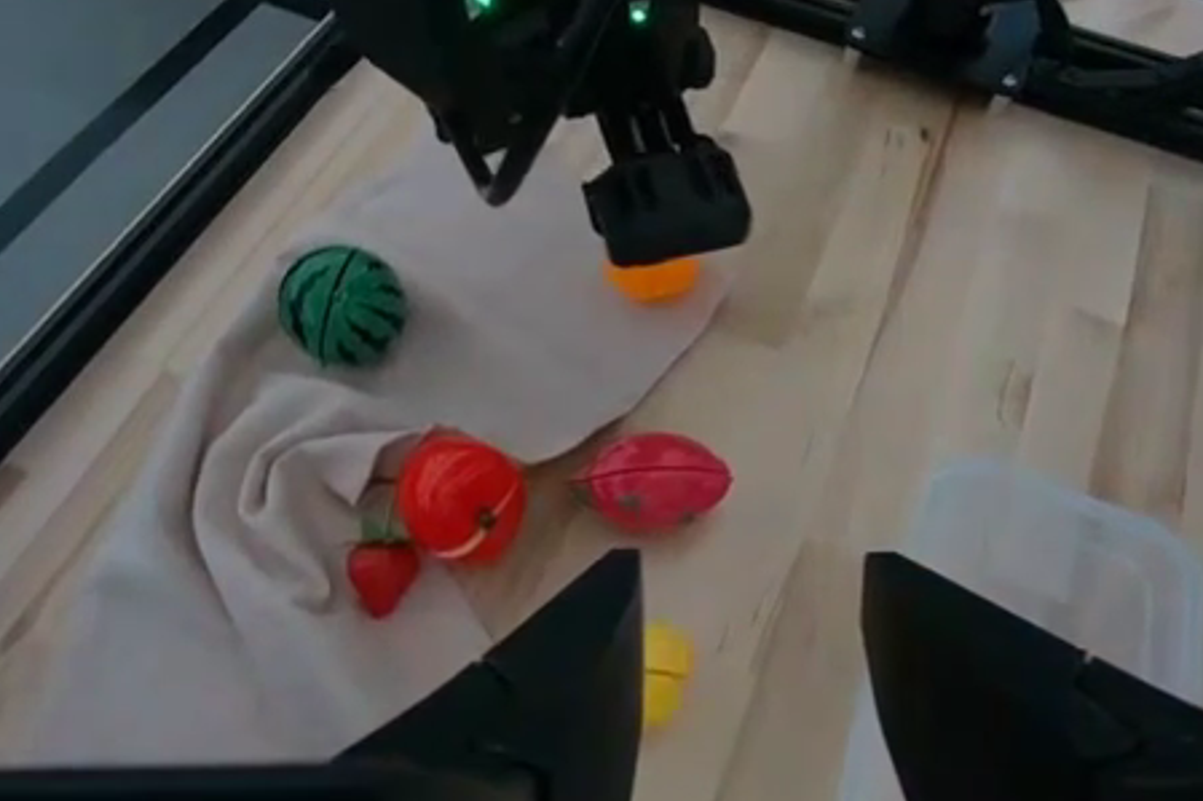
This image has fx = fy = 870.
### Is the width of the green striped ball greater than 3 centimetres?
[a] No
[b] Yes
b

### To sit in the horizontal centre of the image, should the small red strawberry at (381, 574) move right or left?
[a] right
[b] left
a

### Which way, up or down in the image, would the green striped ball have to slide to end up at the small red strawberry at (381, 574)?
[a] up
[b] down
b

